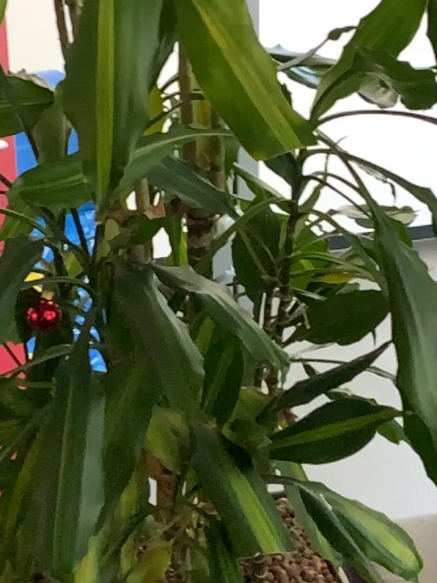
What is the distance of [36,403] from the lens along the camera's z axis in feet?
3.49

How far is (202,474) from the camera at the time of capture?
1.07 metres

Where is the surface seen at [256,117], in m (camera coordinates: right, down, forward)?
(0.03, -0.13, 0.84)

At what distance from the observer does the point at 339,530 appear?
3.47 ft

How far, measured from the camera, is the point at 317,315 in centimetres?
123

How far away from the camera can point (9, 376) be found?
1078mm

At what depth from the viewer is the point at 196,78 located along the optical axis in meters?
0.86

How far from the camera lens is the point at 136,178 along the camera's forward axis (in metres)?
0.93

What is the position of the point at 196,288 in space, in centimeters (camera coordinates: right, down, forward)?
(-2, 0, 103)

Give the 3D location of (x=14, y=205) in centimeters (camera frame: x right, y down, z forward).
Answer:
(-16, -7, 92)

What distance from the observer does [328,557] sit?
108cm

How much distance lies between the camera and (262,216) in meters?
1.16
